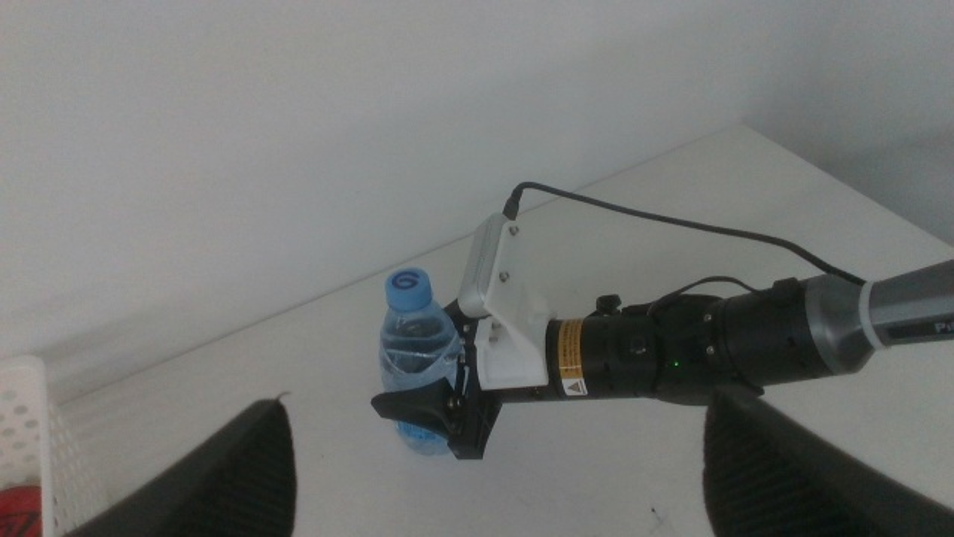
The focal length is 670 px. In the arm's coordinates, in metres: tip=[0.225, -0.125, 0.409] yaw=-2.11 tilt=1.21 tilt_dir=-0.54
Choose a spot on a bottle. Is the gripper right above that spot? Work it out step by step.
Bottle: pixel (416, 346)
Where the gripper would land: below the image
Offset right in the image ≈ -0.050 m
Offset up in the image ≈ 0.245 m
Image right, in the arm's axes = (cos(yaw), sin(yaw)) = (cos(-2.11), sin(-2.11)) = (-0.513, -0.858)
Image up, in the arm's axes = (-sin(yaw), cos(yaw)) = (0.858, -0.513)
Move = offset right × image right + offset up × image up = -0.050 × (-0.513, -0.858) + 0.245 × (0.858, -0.513) = (0.236, -0.083) m
Target = tip + move = (0.225, -0.125) + (0.236, -0.083) = (0.461, -0.208) m
Length of the move = √(0.236² + (-0.083)²) = 0.250 m
Lined up (within 0.02 m)? 0.250 ≥ 0.02, so no
